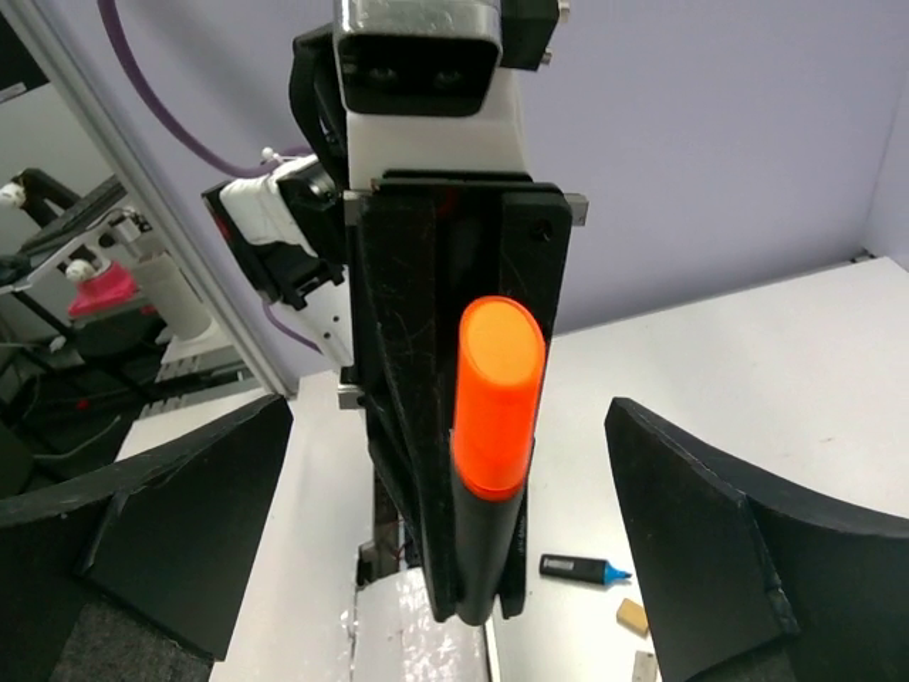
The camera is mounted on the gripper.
<question>Is the orange cap seen at (500,344) within a radius of 1 inch around the gripper fingertips?
[1] No [2] Yes</question>
<answer>1</answer>
